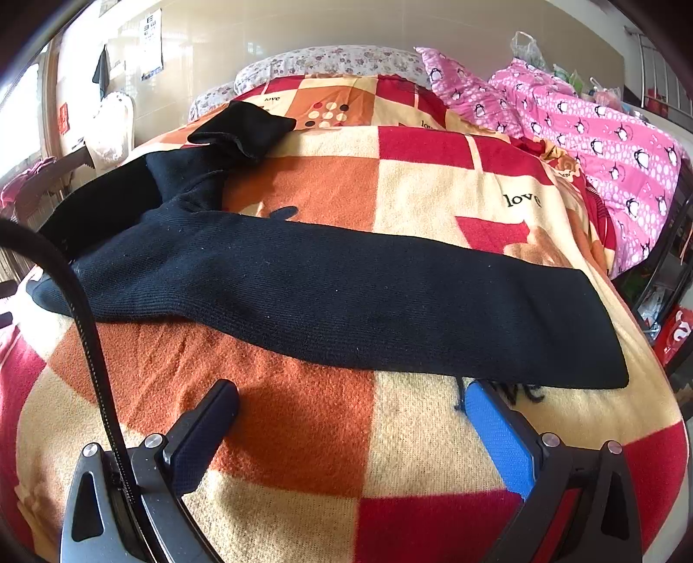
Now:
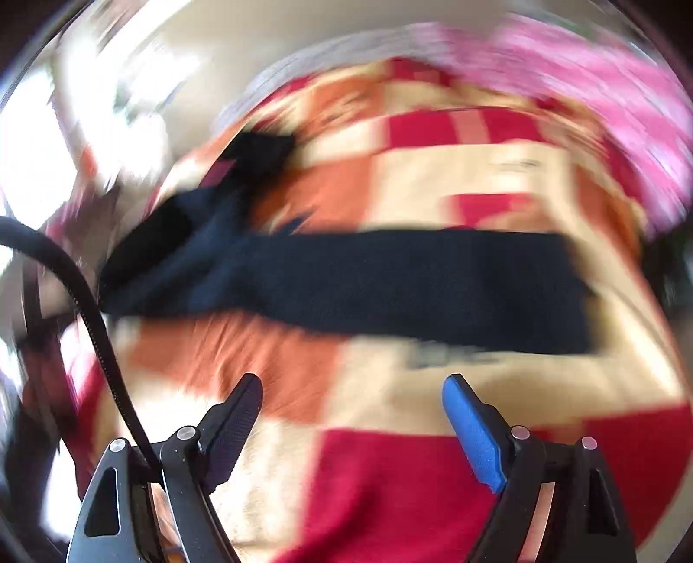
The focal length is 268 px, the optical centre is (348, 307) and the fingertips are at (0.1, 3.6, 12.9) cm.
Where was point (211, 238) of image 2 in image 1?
[173, 218]
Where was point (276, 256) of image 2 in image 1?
[262, 250]
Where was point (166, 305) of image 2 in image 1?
[105, 292]
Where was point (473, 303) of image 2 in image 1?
[514, 334]
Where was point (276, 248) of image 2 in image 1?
[262, 241]
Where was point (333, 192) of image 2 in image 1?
[323, 191]
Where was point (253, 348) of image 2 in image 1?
[235, 374]
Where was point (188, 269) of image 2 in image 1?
[139, 252]
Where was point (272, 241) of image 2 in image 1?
[255, 231]
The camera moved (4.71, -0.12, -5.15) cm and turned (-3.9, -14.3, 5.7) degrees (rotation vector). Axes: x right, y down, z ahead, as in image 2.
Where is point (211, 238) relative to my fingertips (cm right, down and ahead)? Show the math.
In image 1: (173, 218)
Lens distortion: too large to triangulate
Estimated depth ≈ 29.4 cm
Right of the camera ≈ -17.1 cm
Down from the camera ≈ -8.6 cm
From the fingertips = (right, down, depth) − fingertips = (-17.1, -8.6, 29.4) − (0.1, 3.6, 12.9) = (-17.2, -12.2, 16.5) cm
Between the fingers? no
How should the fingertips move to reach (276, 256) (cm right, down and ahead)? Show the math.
In image 1: (262, 250)
Lens distortion: small
Corrected for the turn = (262, 250) rotated by (3.9, 14.3, -5.7) degrees = (325, 239)
Shift in x = 325 − 276 = 49 px
Pixels from centre = 325 − 348 = -23 px
Depth = (focal length × move right − pixels from centre × move ahead) ÷ shift = (268 × 4.71 − (-23) × (-5.15)) ÷ 49 = (1262.28 − 118.45) ÷ 49 = 1143.83 ÷ 49 = 23.3 cm
Right of the camera ≈ -6.5 cm
Down from the camera ≈ -4.7 cm
From the fingertips = (right, down, depth) − fingertips = (-6.5, -4.7, 23.3) − (0.1, 3.6, 12.9) = (-6.6, -8.3, 10.4) cm
Between the fingers? no
